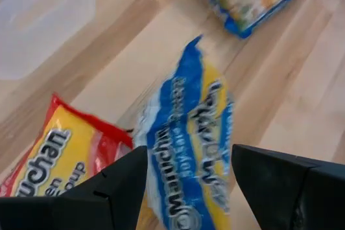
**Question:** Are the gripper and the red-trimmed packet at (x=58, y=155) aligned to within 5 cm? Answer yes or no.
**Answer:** no

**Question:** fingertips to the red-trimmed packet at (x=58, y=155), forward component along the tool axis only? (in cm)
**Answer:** 2.8 cm

